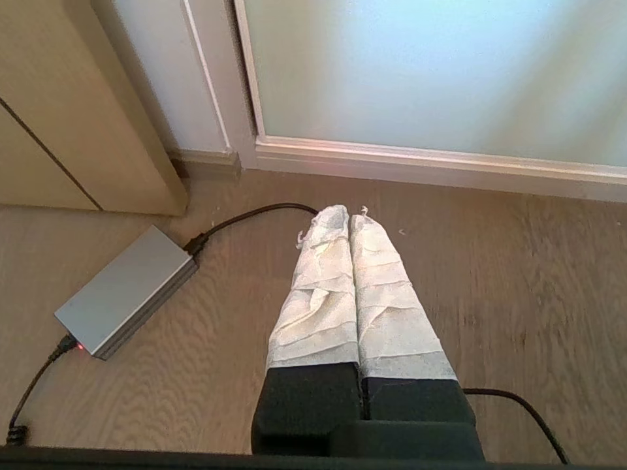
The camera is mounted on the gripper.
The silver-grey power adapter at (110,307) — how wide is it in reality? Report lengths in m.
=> 0.114 m
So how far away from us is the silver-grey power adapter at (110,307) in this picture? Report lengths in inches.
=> 27.2 in
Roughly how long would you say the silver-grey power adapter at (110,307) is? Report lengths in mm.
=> 217 mm
